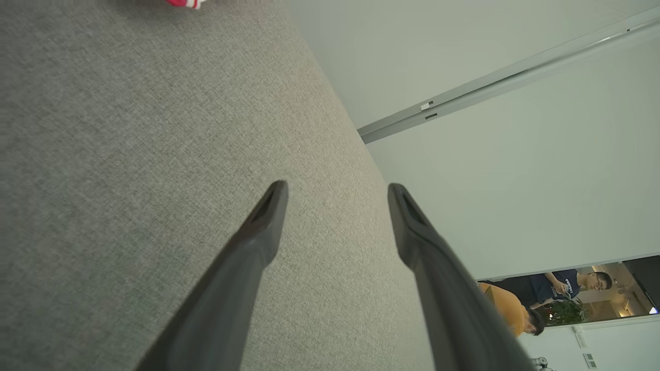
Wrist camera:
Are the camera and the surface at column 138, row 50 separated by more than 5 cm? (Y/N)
Y.
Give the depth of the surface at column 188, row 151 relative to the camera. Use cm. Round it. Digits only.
15
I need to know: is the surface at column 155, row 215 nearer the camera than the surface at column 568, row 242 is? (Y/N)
Y.
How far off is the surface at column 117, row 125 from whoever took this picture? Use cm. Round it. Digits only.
12
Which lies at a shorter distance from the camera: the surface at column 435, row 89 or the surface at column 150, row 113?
surface at column 150, row 113
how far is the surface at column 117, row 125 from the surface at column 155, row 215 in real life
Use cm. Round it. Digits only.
5
